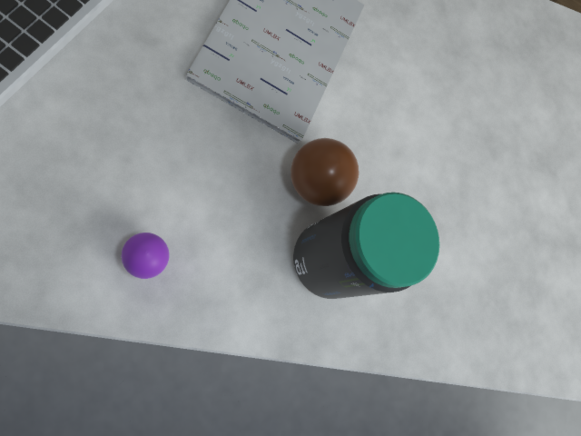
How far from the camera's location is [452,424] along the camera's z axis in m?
1.33

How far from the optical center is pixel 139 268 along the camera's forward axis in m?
0.40

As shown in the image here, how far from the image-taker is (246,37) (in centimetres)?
50.9

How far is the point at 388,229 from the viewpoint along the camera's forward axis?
1.217ft

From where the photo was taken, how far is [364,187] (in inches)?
20.90

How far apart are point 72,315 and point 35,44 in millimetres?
241

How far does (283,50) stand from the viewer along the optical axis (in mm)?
521

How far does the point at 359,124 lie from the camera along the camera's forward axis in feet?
1.79

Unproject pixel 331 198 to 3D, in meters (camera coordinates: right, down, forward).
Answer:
(0.039, -0.019, 0.461)

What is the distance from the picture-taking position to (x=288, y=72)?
51.7 centimetres

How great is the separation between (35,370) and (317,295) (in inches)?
32.78

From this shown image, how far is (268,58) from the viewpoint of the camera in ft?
1.68

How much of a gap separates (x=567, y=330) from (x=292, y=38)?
0.46 meters

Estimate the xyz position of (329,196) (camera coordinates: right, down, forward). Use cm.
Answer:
(3.7, -2.0, 45.9)

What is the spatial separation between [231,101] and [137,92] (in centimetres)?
9.1

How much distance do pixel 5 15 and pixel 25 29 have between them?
20 mm

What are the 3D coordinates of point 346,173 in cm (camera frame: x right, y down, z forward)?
(5.2, -4.1, 45.3)
